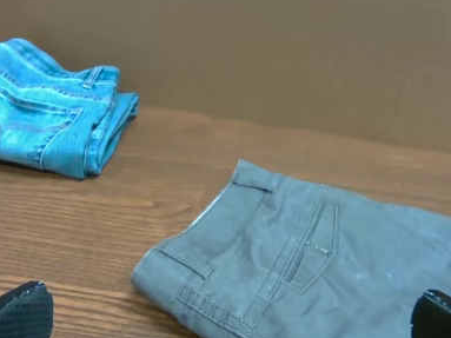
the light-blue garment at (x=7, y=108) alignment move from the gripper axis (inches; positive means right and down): [-10.5, 2.3]
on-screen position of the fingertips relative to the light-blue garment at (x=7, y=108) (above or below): below
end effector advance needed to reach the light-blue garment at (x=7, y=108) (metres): 0.356
